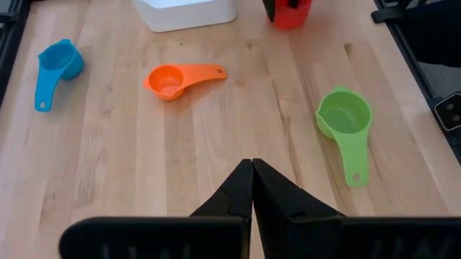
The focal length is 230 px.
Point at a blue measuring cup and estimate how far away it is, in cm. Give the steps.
Pixel: (61, 64)
Endpoints: (35, 93), (74, 45)
Span in pixels = √((74 - 35)² + (93 - 45)²) = 62 px
True span ≈ 10.6 cm
Depth = focal length · true span / span in pixels = 230 · 10.6 / 62 = 39.3 cm
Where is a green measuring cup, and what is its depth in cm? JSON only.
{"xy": [343, 114], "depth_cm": 35.7}
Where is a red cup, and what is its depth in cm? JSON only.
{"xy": [290, 17], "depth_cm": 41.8}
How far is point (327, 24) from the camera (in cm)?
43.8
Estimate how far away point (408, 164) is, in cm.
32.8
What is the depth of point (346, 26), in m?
0.434
